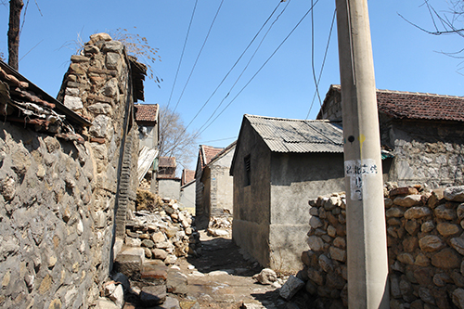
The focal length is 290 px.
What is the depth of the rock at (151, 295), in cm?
411.9
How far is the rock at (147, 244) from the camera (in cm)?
715.6
